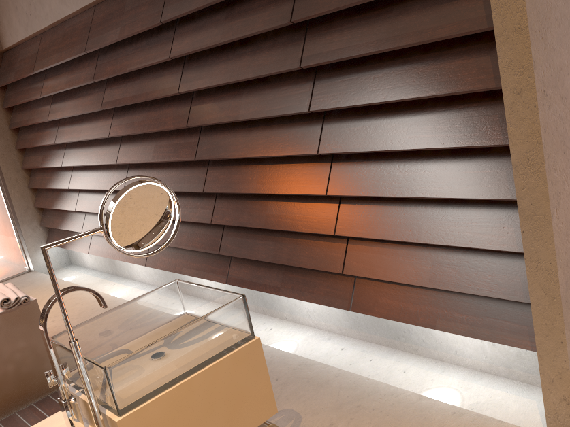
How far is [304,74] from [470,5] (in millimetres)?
880

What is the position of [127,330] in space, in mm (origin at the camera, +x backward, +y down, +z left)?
(-1721, 332, 450)

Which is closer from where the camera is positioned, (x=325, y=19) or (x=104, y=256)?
(x=325, y=19)

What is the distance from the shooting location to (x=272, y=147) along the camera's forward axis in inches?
114

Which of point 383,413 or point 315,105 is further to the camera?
point 315,105

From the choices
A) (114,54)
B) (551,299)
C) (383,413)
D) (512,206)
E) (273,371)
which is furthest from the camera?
(114,54)

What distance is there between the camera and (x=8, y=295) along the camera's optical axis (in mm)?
3043

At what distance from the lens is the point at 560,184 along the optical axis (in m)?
1.80

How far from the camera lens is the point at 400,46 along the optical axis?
2163 mm

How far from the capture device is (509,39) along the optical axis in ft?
5.54

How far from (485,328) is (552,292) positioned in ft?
1.68

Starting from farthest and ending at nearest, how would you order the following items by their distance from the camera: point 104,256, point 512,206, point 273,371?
point 104,256 → point 273,371 → point 512,206

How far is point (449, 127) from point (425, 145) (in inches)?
4.3

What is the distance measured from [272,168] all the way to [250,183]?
0.54 ft

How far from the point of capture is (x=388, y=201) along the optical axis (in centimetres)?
254

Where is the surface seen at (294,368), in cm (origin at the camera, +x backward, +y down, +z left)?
(-282, 72, -4)

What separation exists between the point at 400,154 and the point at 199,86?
123 centimetres

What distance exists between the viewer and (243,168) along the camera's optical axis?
3186 mm

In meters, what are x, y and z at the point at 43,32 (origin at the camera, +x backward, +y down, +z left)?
(-4.70, -1.42, 1.89)

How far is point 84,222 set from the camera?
196 inches

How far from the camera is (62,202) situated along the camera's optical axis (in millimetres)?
5171

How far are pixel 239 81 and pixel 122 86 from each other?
126 centimetres
